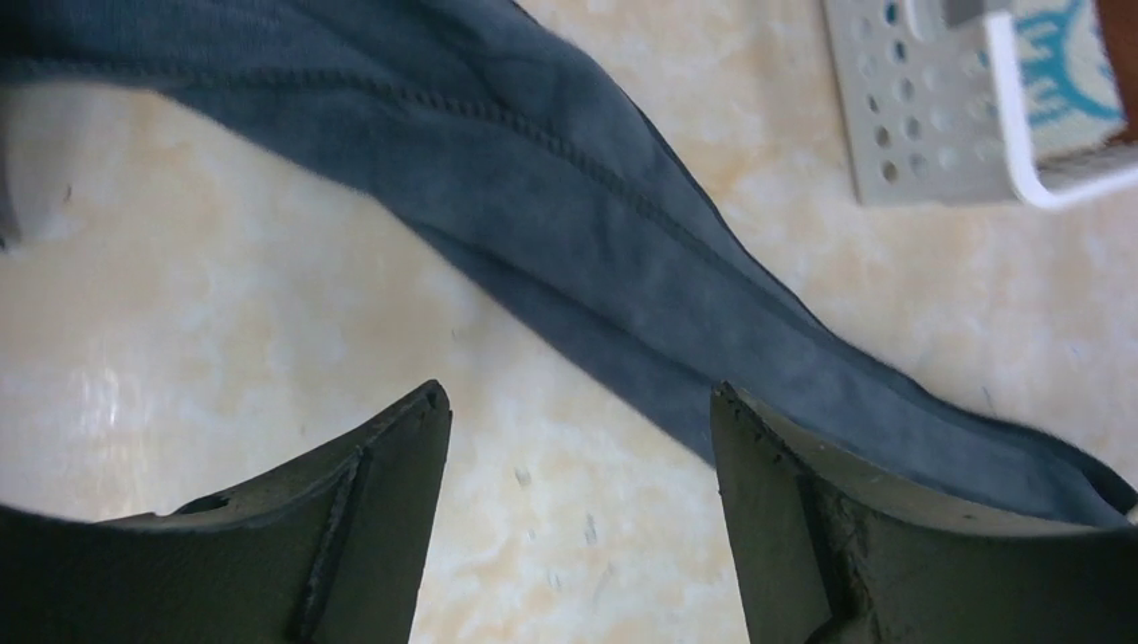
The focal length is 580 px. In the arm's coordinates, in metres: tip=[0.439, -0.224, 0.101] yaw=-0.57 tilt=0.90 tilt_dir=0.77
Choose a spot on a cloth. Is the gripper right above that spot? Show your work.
Cloth: at (424, 99)
Going straight down, the gripper lands at: (521, 371)
Offset right in the image ~ -0.038 m
Offset up in the image ~ 0.098 m
Image right, in the arm's axes = (cos(yaw), sin(yaw)) = (cos(-0.57), sin(-0.57)) = (0.842, -0.540)
Image up, in the arm's axes = (-sin(yaw), cos(yaw)) = (0.540, 0.842)
Move = offset right * image right + offset up * image up = -0.038 * (0.842, -0.540) + 0.098 * (0.540, 0.842) = (0.021, 0.103) m
Goal = tip + move = (0.439, -0.224) + (0.021, 0.103) = (0.460, -0.121) m
Length of the move = sqrt(0.021**2 + 0.103**2) = 0.105 m
Lined up (within 0.02 m)? 0.105 >= 0.02, so no
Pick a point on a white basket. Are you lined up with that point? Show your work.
White basket: at (938, 130)
Going straight down, the gripper lands at: (521, 371)
Offset right in the image ~ 0.142 m
Offset up in the image ~ 0.090 m
Image right, in the arm's axes = (cos(yaw), sin(yaw)) = (cos(-0.57), sin(-0.57)) = (0.842, -0.540)
Image up, in the arm's axes = (-sin(yaw), cos(yaw)) = (0.540, 0.842)
Move = offset right * image right + offset up * image up = 0.142 * (0.842, -0.540) + 0.090 * (0.540, 0.842) = (0.168, -0.001) m
Goal = tip + move = (0.439, -0.224) + (0.168, -0.001) = (0.607, -0.225) m
Length of the move = sqrt(0.168**2 + (-0.001)**2) = 0.168 m
Lined up (within 0.02 m)? 0.168 >= 0.02, so no
